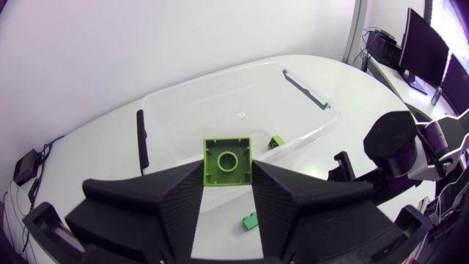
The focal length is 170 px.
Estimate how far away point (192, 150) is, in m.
0.365
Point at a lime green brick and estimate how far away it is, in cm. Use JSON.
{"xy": [227, 161], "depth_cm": 10.8}
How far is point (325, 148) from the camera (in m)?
0.371
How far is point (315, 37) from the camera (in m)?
0.818
